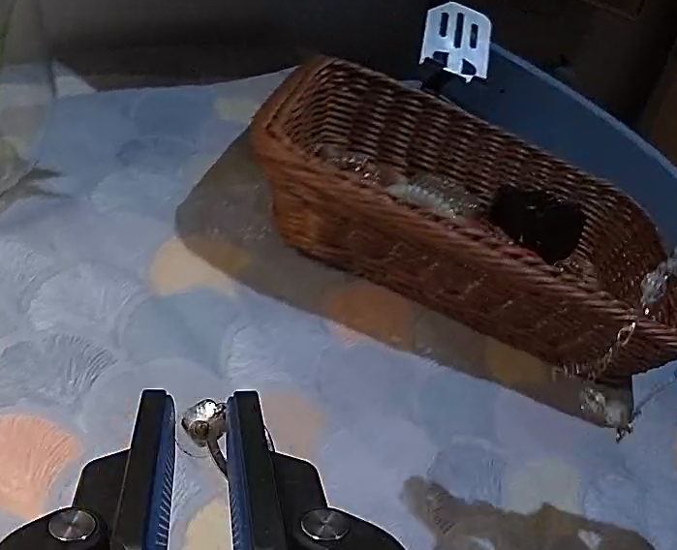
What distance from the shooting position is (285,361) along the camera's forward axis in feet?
0.90

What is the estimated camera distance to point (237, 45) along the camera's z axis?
0.50m

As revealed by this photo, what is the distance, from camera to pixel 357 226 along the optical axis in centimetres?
29.9

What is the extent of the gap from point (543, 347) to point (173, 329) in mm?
207

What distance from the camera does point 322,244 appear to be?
31.9 cm

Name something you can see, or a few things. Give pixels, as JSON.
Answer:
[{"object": "small silver earring", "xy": [203, 422]}]

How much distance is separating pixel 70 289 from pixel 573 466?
269mm

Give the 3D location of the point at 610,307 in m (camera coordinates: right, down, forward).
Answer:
(0.141, 0.017, 0.284)

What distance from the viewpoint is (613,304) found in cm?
28.5

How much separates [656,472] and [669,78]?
163.2cm

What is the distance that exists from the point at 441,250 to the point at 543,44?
83.3 cm

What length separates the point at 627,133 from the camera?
0.53m

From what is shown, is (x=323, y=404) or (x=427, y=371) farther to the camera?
(x=427, y=371)

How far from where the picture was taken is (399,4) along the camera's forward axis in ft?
2.02

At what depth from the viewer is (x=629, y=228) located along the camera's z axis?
427 millimetres

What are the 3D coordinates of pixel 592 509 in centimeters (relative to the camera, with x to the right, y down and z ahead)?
(13.3, 11.6, 26.7)

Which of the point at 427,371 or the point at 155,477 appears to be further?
the point at 427,371

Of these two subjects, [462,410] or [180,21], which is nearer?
[462,410]
